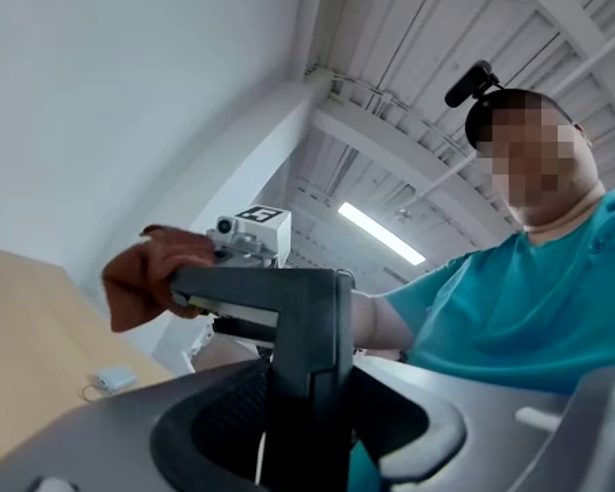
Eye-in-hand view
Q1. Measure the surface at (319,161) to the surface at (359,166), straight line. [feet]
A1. 1.7 feet

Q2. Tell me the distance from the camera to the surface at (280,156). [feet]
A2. 5.1 feet

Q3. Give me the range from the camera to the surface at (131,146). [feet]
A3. 2.0 feet

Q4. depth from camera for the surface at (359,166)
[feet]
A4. 7.7 feet

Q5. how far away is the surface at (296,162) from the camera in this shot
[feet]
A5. 8.6 feet

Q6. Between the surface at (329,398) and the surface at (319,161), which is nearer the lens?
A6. The surface at (329,398)

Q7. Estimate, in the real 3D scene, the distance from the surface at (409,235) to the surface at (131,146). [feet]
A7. 10.3 feet

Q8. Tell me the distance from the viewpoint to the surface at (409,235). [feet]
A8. 9.4 feet

